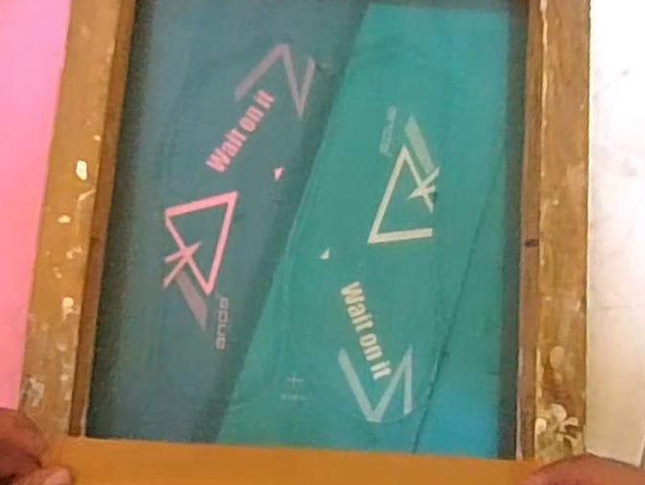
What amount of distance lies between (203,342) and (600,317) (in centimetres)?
28.9

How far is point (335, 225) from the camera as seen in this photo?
0.504m

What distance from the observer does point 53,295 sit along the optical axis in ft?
1.496

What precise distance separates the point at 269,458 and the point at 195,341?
95mm

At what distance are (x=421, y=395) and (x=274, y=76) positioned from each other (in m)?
0.254

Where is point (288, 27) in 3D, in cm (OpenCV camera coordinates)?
(-2.6, -16.1, 51.7)

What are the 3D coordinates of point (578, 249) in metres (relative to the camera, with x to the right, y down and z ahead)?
(0.174, 0.004, 0.478)

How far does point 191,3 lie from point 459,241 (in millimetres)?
263

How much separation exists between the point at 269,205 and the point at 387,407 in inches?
6.53

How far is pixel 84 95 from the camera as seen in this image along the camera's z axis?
0.471 m

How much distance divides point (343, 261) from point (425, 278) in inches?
2.40

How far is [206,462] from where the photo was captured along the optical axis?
469 millimetres

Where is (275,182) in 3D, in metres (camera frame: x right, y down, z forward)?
(-0.034, -0.044, 0.507)

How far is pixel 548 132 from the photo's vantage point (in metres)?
0.484

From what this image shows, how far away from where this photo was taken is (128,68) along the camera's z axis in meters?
0.504

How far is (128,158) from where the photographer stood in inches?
19.65

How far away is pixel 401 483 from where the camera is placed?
48.5 centimetres

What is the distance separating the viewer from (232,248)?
1.646 feet
